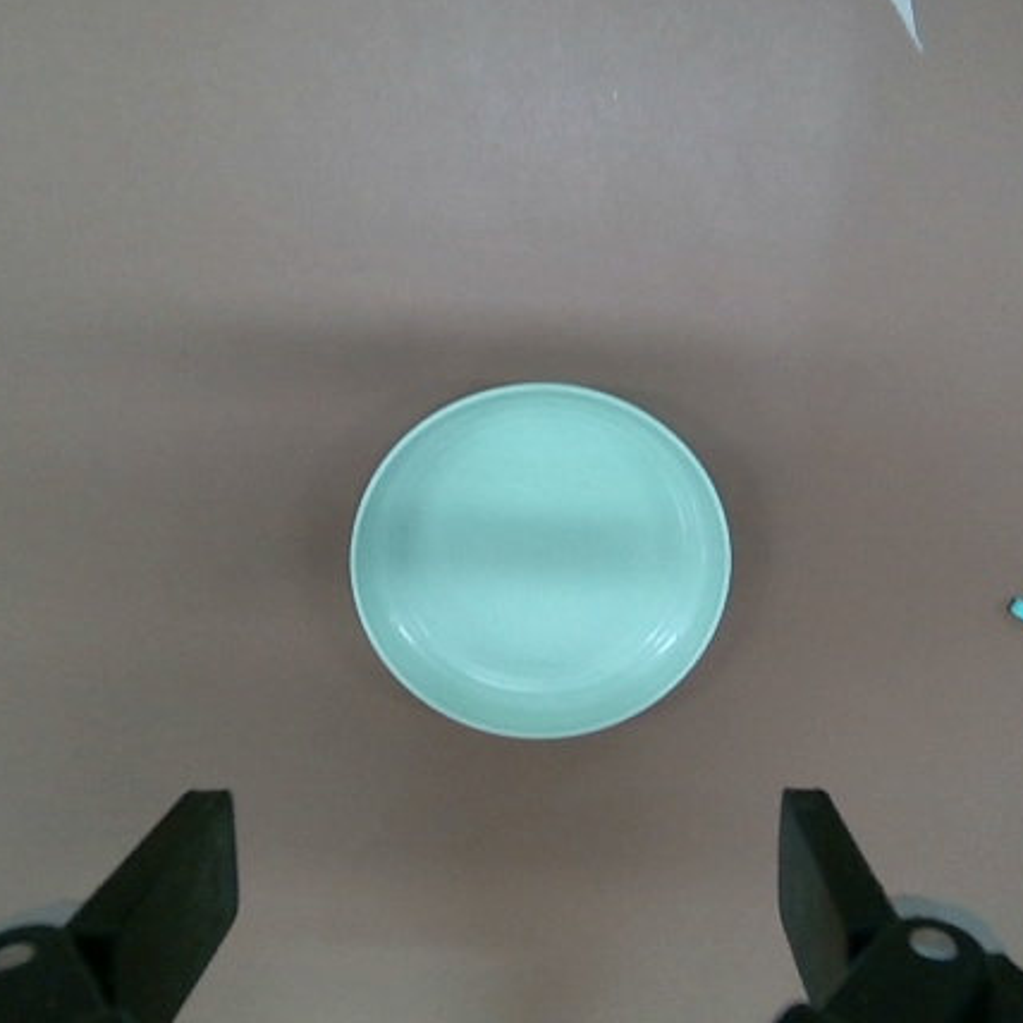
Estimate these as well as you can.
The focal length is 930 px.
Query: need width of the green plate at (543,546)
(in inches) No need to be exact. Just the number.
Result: 8
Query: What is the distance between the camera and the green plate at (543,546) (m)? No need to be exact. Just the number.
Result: 0.51
